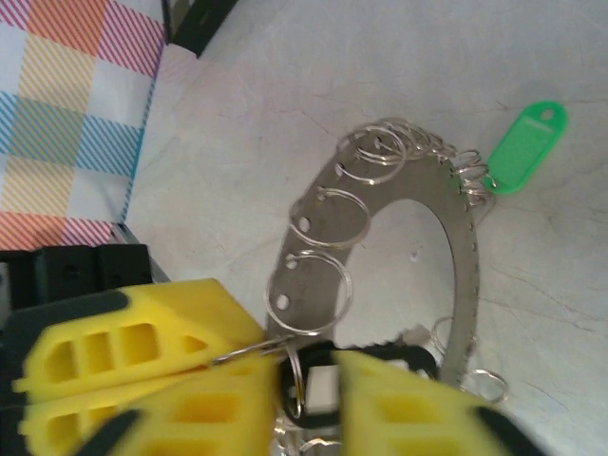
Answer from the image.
TCP advance needed to reach the green-headed key seen at (x=522, y=146) = 11 centimetres
Cam-frame fingertip up/down to face the green-headed key seen at (x=522, y=146) = up
the green-headed key seen at (x=522, y=146) L/R of the fingertips = right
